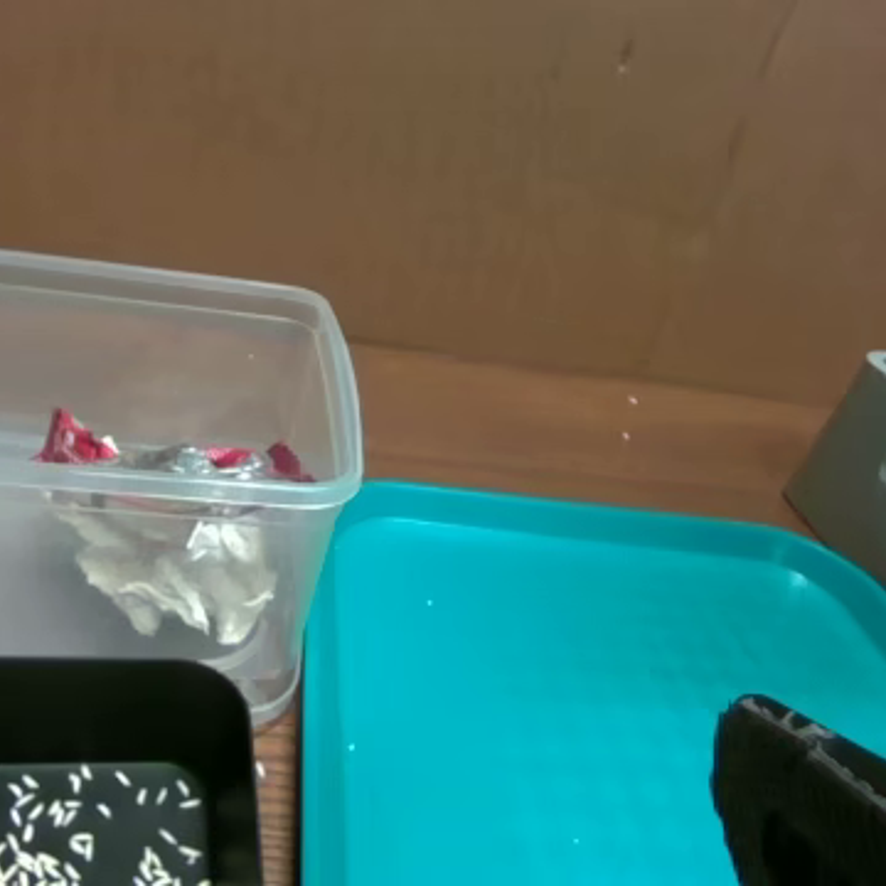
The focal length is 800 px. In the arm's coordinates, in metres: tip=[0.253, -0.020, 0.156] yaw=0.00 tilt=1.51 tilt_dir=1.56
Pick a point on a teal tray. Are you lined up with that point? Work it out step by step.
Teal tray: pixel (545, 631)
Where the gripper would land if it went straight down: below the image
Gap right in the image ≈ 0.125 m
Gap up in the image ≈ 0.211 m
Image right, in the arm's axes = (cos(yaw), sin(yaw)) = (cos(0.00), sin(0.00)) = (1.000, 0.000)
Image up, in the arm's axes = (-sin(yaw), cos(yaw)) = (0.000, 1.000)
Move = gap right × image right + gap up × image up = 0.125 × (1.000, 0.000) + 0.211 × (0.000, 1.000) = (0.125, 0.211) m
Goal = tip + move = (0.253, -0.020) + (0.125, 0.211) = (0.378, 0.191) m
Distance to move = √(0.125² + 0.211²) = 0.245 m
Lined up (within 0.02 m)? 0.245 ≥ 0.02, so no
